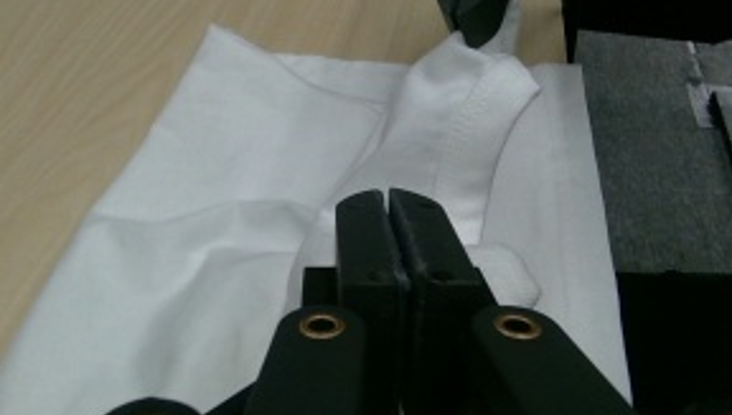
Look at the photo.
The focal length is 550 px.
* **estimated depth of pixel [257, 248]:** 23.1 centimetres.
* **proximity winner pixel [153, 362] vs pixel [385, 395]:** Pixel [385, 395].
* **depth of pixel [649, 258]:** 106.9 centimetres.
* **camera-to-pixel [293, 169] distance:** 27.0 centimetres.
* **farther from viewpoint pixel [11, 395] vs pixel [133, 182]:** Pixel [133, 182].
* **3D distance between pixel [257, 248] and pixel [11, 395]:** 10.2 centimetres.
